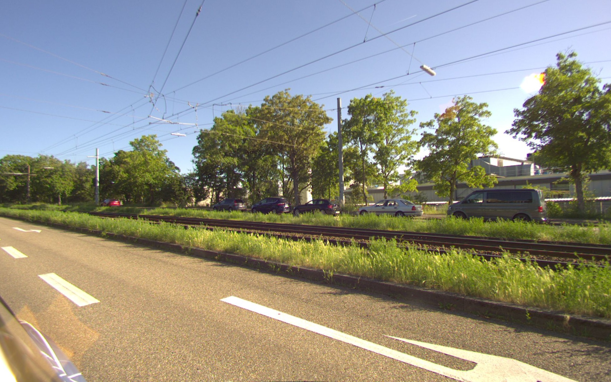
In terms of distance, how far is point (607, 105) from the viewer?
19.2 metres

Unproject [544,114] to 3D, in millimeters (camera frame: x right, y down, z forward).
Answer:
(15640, -4728, 20377)

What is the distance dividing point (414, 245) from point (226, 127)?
1363 inches

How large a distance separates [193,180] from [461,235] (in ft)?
173

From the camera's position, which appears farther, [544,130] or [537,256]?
[544,130]

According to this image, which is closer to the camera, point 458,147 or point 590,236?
point 590,236

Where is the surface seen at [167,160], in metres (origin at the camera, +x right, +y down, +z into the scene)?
(-26.30, -5.61, 62.73)

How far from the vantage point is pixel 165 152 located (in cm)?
5982

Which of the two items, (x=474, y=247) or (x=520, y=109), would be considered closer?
(x=474, y=247)

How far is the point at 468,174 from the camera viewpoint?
28684 millimetres

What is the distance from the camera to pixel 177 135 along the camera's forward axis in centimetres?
3400

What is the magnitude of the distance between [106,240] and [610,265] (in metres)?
13.8

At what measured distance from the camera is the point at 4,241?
11711 mm

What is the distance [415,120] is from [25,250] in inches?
1276

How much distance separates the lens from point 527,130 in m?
21.7

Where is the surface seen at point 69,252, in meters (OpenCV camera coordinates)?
(-6.42, 1.69, 8.83)

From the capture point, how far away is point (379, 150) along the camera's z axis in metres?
33.8

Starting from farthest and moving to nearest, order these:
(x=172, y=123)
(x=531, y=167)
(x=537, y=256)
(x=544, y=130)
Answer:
(x=531, y=167), (x=544, y=130), (x=172, y=123), (x=537, y=256)

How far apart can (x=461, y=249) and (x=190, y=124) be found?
16.6m

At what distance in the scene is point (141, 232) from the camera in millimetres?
10796

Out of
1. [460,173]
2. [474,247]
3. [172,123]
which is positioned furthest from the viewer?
[460,173]

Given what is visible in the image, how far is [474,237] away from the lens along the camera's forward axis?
1084cm

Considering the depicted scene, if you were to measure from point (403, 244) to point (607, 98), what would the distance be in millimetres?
16964
